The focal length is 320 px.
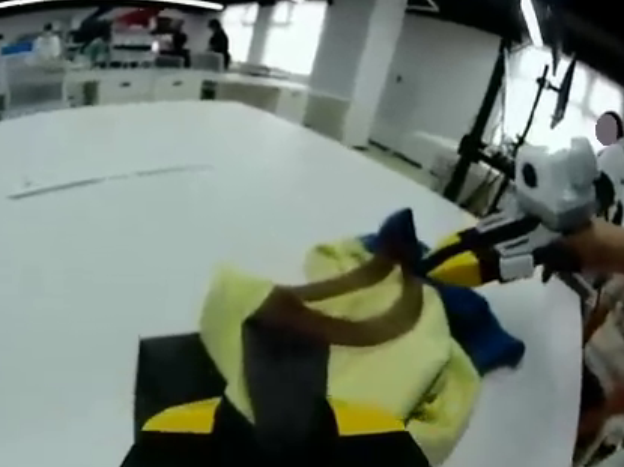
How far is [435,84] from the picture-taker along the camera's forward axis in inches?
159.62

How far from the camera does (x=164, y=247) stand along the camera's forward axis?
0.257 meters

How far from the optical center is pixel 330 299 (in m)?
0.193

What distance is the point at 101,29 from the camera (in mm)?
3616

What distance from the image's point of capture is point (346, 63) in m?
3.872

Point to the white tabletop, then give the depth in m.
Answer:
(5, 305), 0.143 m

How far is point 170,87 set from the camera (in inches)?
80.13

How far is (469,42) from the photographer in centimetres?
355.7

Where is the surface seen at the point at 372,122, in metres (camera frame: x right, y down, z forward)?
(0.901, -1.630, 4.428)

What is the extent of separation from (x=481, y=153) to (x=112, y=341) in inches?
32.73

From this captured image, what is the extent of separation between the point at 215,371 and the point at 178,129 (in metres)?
0.580

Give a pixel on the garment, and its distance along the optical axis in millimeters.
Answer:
(358, 343), 170 millimeters

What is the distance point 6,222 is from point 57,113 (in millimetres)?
632

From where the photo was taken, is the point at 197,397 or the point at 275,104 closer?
the point at 197,397

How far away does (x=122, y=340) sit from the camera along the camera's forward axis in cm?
16.2

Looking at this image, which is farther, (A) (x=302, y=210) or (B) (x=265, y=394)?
(A) (x=302, y=210)

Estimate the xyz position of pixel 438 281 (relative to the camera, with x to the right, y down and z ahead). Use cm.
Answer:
(11.7, 4.1, 27.6)

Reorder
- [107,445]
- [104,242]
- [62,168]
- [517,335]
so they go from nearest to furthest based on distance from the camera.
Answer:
[107,445] < [104,242] < [517,335] < [62,168]

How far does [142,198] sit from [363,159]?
1.722ft
